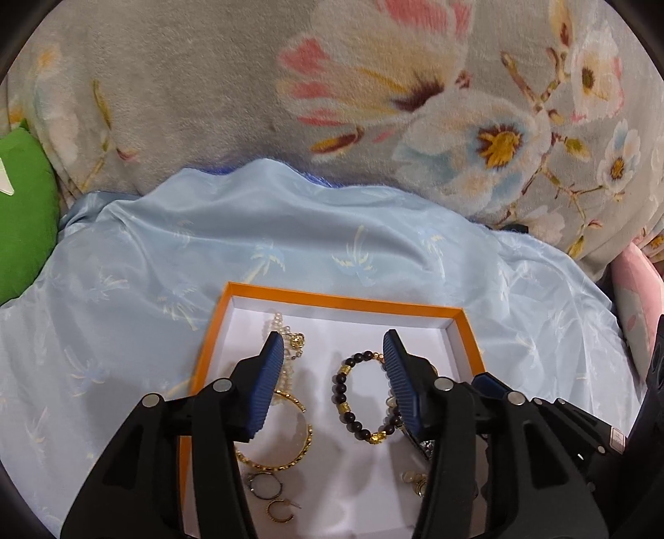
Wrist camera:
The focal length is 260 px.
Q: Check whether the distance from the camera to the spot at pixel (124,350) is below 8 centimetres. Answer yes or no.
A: no
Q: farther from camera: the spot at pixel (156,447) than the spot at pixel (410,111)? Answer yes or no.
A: no
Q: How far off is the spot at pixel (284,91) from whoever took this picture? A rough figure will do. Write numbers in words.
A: twenty centimetres
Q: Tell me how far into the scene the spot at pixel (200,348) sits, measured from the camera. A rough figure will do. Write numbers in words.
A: seventeen centimetres
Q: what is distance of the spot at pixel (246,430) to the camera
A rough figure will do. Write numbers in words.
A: six centimetres
